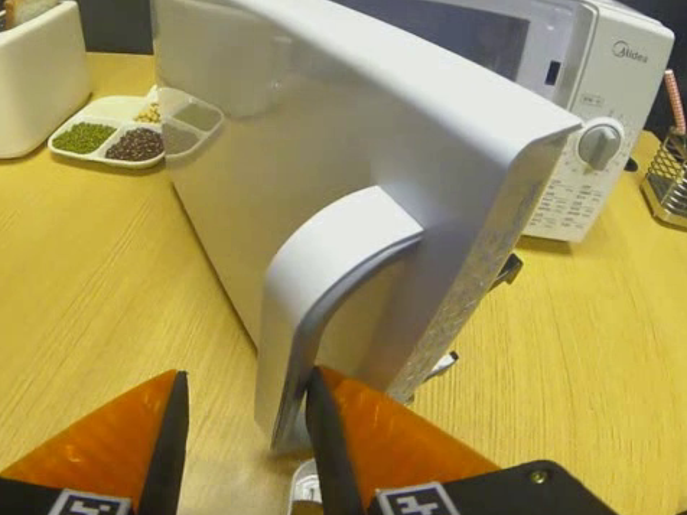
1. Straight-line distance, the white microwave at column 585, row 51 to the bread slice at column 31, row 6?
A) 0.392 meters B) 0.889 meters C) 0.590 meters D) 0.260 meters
C
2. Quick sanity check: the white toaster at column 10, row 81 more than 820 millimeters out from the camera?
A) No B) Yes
A
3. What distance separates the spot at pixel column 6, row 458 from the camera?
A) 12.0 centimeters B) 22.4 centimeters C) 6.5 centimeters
B
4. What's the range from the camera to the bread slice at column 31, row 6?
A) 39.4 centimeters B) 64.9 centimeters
A
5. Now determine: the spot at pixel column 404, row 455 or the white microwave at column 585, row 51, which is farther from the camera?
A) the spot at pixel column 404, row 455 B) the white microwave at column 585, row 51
B
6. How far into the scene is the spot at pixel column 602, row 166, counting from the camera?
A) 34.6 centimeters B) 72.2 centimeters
A
